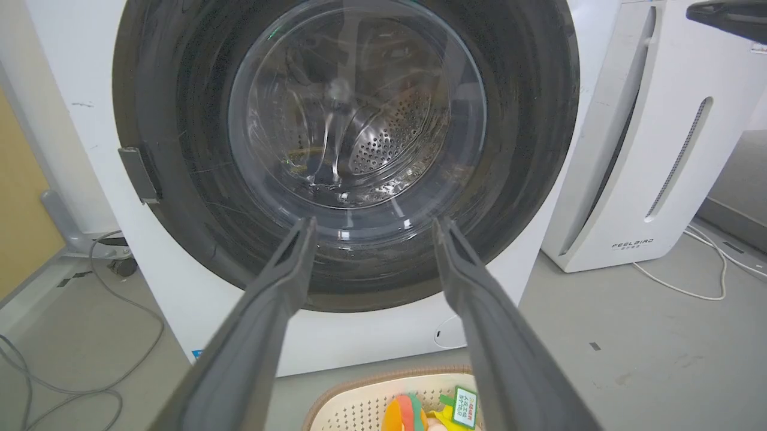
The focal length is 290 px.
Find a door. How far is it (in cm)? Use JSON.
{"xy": [527, 120], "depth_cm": 34.3}
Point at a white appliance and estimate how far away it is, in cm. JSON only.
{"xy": [660, 149], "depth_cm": 63.2}
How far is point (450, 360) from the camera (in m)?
0.614
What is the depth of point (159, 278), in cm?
40.1
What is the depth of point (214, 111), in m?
0.310
